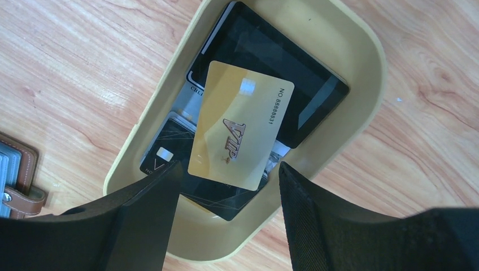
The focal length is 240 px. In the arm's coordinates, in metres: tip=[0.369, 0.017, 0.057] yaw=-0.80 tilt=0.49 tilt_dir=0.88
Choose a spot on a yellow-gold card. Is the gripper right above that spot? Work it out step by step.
Yellow-gold card: pixel (247, 96)
Spot straight below the gripper: (231, 149)
Gap right in the image: about 0.011 m
Gap up in the image: about 0.038 m
Image right, in the arm's axes = (cos(yaw), sin(yaw)) = (cos(-0.80), sin(-0.80)) = (0.697, -0.717)
Image up, in the arm's axes = (-sin(yaw), cos(yaw)) = (0.717, 0.697)
Move = gap right * image right + gap up * image up = 0.011 * (0.697, -0.717) + 0.038 * (0.717, 0.697) = (0.035, 0.019) m
Goal = tip + move = (0.369, 0.017) + (0.035, 0.019) = (0.404, 0.036) m
Length of the move = sqrt(0.035^2 + 0.019^2) = 0.040 m
Lined up (within 0.02 m)? 0.040 >= 0.02, so no
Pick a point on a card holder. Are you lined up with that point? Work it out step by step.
Card holder: pixel (24, 199)
Spot straight below the gripper: (231, 149)
Gap right in the image: about -0.181 m
Gap up in the image: about -0.056 m
Image right, in the arm's axes = (cos(yaw), sin(yaw)) = (cos(-0.80), sin(-0.80)) = (0.697, -0.717)
Image up, in the arm's axes = (-sin(yaw), cos(yaw)) = (0.717, 0.697)
Move = gap right * image right + gap up * image up = -0.181 * (0.697, -0.717) + (-0.056) * (0.717, 0.697) = (-0.166, 0.091) m
Goal = tip + move = (0.369, 0.017) + (-0.166, 0.091) = (0.203, 0.108) m
Length of the move = sqrt((-0.166)^2 + 0.091^2) = 0.189 m
Lined up (within 0.02 m)? 0.189 >= 0.02, so no
